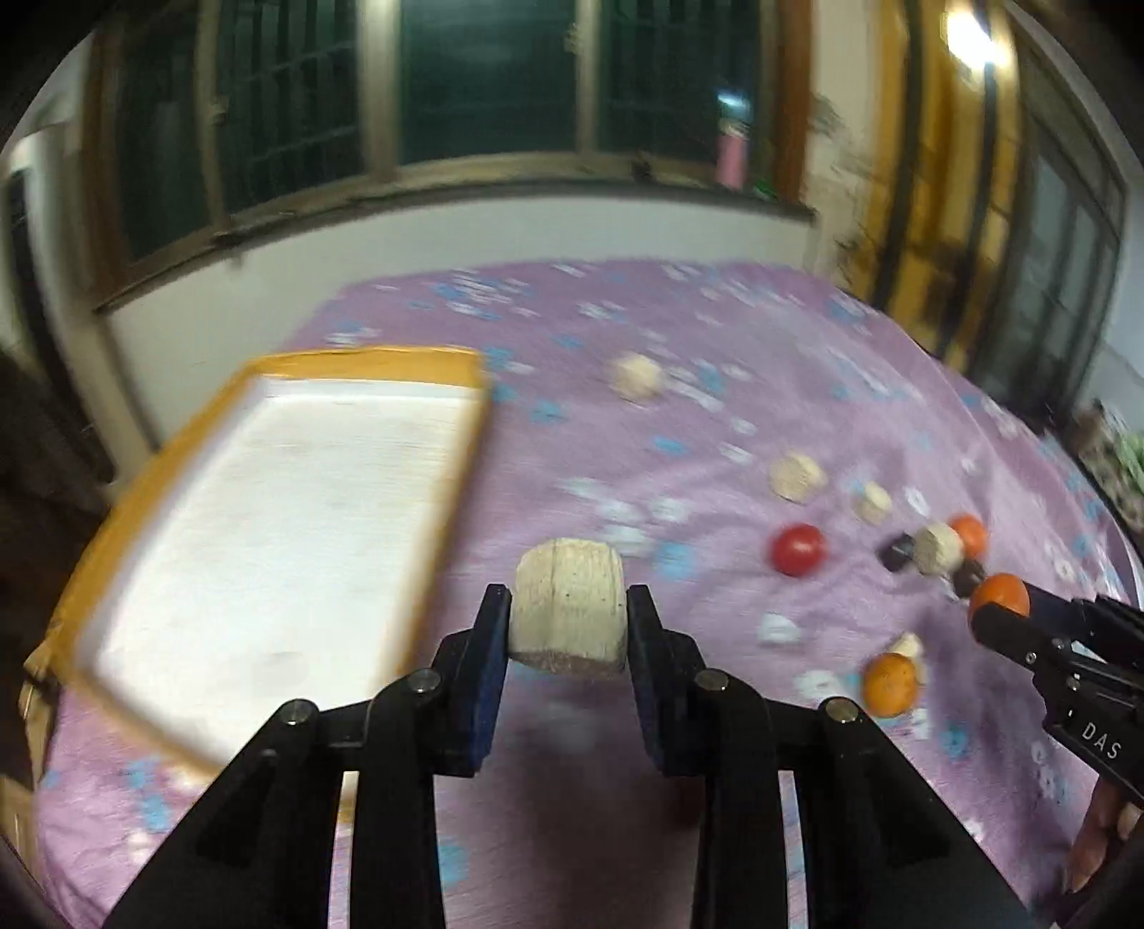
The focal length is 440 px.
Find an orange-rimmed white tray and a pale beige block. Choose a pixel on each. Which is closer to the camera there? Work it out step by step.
Orange-rimmed white tray: at (264, 569), depth ≈ 20.5 cm
Pale beige block: at (570, 598), depth ≈ 10.1 cm
Compare the depths: 10.1 < 20.5
Answer: pale beige block
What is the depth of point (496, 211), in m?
1.06
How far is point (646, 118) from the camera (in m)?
1.03
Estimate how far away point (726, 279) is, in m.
0.59
